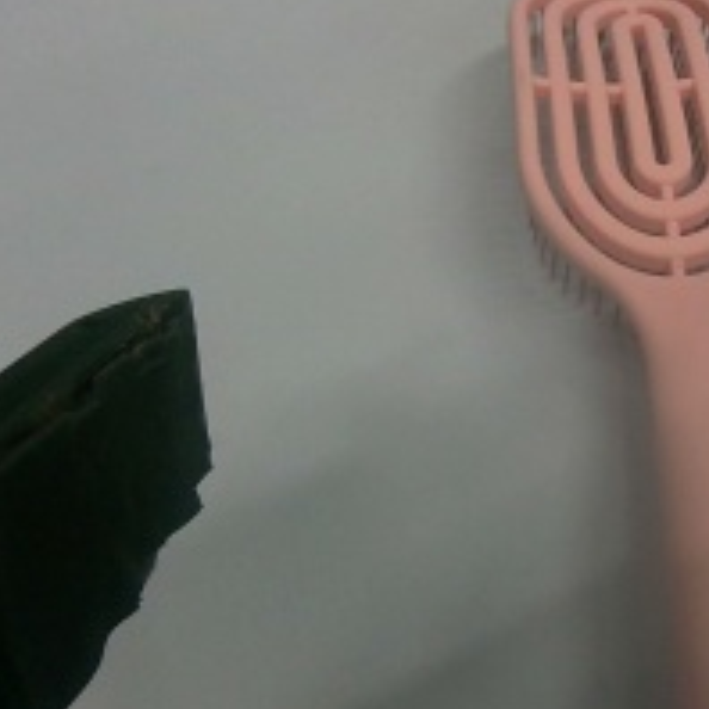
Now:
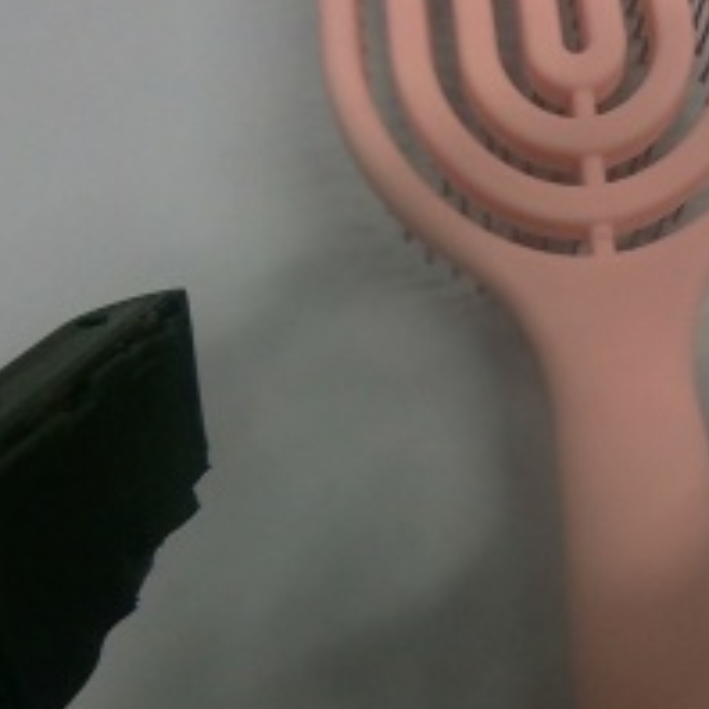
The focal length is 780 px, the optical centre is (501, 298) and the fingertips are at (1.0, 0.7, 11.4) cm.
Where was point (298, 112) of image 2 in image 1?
[479, 202]
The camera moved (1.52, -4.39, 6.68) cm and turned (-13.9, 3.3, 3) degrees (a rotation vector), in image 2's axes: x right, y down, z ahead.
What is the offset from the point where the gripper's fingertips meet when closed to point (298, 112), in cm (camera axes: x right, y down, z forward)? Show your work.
In image 1: (479, 202)
Lens distortion: small
With the camera's turn undone = (479, 202) rotated by (13.9, -3.3, -3) degrees = (420, 2)
Parallax in x = 420 − 298 = 122 px
Pixels from centre = 420 − 501 = -81 px
Depth = (focal length × move right − pixels from centre × move ahead) / parallax = (780 × 1.52 − (-81) × 6.68) / 122 = (1185.6 − (-541.08)) / 122 = 1726.68 / 122 = 14.2 cm
Right of the camera = (x − centre x) × depth / focal length = (298 − 501) × 14.2 / 780 = -3.7 cm
Down from the camera = (y − centre y) × depth / focal length = (112 − 298) × 14.2 / 780 = -3.4 cm
From the fingertips = (right, down, depth) − fingertips = (-3.7, -3.4, 14.2) − (1.0, 0.7, 11.4) = (-4.7, -4.1, 2.8) cm
Is that point where the fingertips would close? no
